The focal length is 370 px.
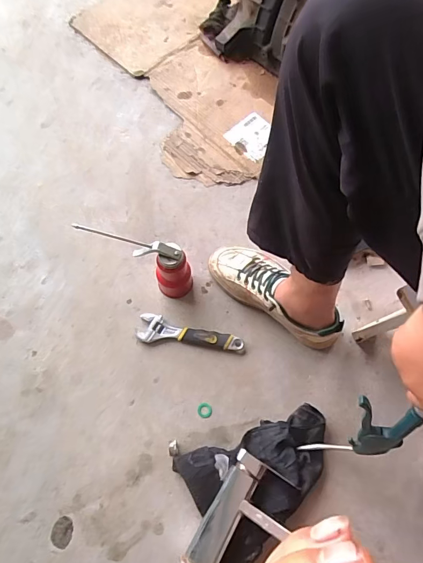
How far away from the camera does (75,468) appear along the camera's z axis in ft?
1.995

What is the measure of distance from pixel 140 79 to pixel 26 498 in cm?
88.1

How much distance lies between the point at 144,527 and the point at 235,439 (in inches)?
7.53

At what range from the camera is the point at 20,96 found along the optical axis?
2.873 feet

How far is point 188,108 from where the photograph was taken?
0.856 metres

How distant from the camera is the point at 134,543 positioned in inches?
22.53

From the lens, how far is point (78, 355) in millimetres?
665

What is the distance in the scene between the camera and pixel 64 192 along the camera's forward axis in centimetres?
77.4

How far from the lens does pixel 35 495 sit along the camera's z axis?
0.596m

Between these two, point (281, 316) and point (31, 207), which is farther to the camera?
point (31, 207)

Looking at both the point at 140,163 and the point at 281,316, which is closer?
the point at 281,316

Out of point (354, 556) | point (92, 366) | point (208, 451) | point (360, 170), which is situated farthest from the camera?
point (92, 366)

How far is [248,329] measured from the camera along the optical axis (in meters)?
0.677

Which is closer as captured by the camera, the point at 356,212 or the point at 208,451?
the point at 356,212

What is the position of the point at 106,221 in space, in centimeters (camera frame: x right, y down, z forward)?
(-21.5, -12.2, 76.1)

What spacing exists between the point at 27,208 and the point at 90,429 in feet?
1.502

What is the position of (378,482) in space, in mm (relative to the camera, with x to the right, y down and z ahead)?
(268, 323, 600)

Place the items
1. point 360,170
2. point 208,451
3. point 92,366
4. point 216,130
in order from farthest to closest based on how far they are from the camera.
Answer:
point 216,130 > point 92,366 > point 208,451 > point 360,170

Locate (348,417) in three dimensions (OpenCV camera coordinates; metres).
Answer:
(0.233, 0.233, 0.636)

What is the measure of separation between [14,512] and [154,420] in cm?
25.5

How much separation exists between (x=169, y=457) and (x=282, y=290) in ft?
1.070

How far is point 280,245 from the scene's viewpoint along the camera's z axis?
1.706ft

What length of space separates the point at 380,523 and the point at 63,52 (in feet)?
3.844
